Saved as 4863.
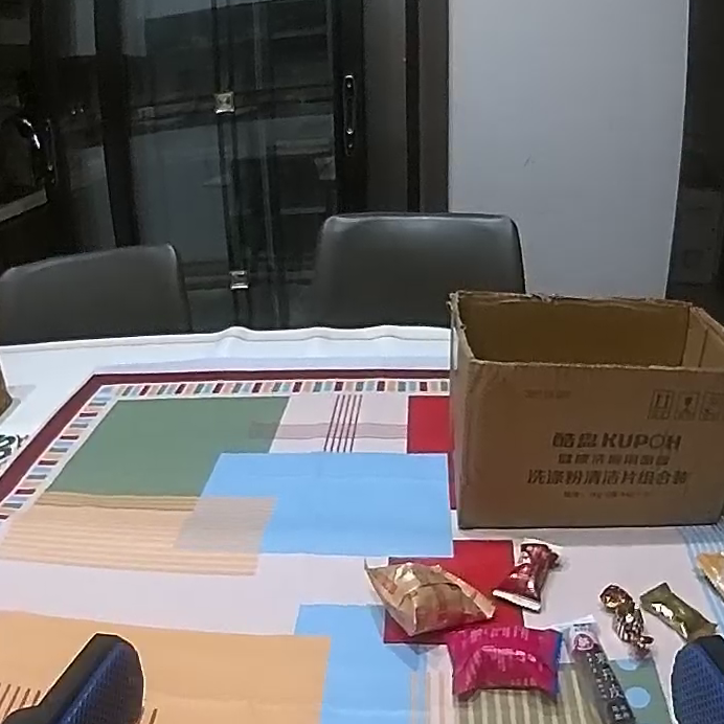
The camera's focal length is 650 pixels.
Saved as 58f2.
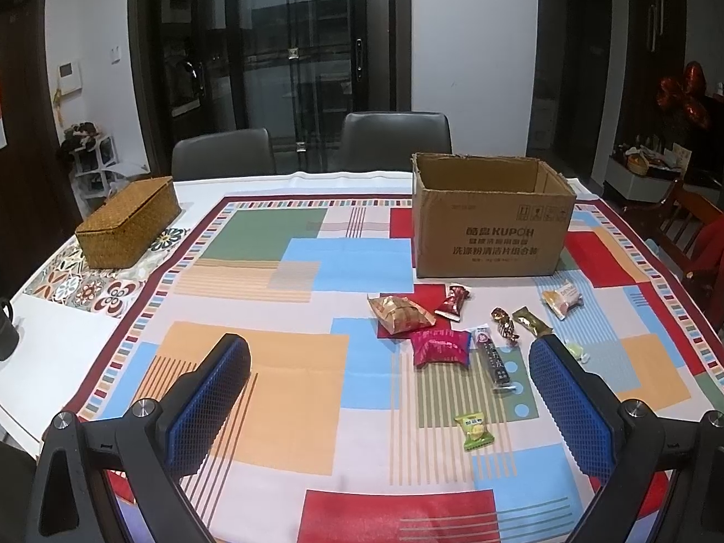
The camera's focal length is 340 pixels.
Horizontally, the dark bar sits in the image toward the right.
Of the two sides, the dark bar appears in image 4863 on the right.
